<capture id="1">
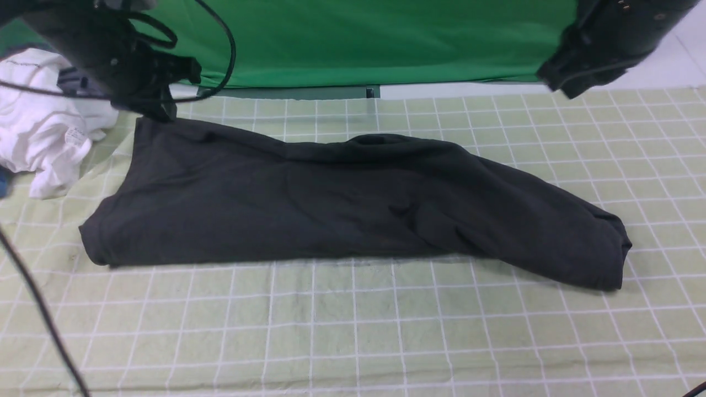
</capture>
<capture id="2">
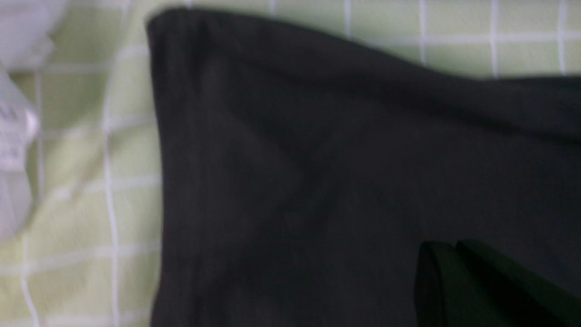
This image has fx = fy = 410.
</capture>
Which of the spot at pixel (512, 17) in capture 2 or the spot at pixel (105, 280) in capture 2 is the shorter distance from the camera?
The spot at pixel (105, 280) in capture 2
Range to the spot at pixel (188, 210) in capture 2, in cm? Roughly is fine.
Approx. 23 centimeters
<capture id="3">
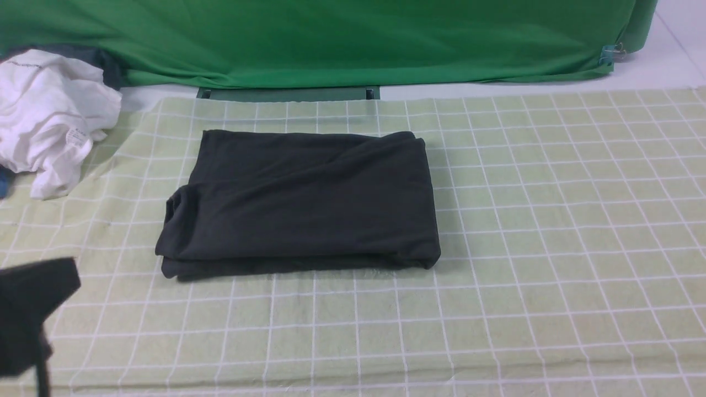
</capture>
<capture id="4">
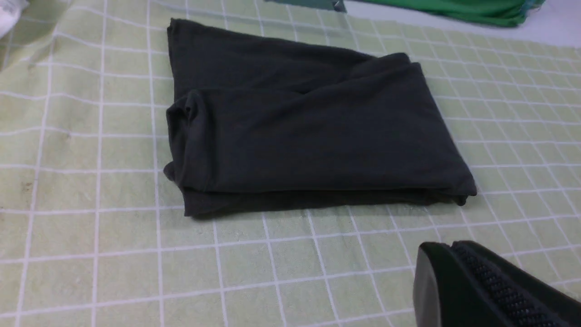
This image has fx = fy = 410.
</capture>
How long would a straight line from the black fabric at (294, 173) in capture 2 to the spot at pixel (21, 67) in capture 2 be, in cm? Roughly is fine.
Approx. 16 centimeters
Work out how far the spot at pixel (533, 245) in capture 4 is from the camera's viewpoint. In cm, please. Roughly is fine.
Approx. 49 centimeters
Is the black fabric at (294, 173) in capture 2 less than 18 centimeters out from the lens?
No
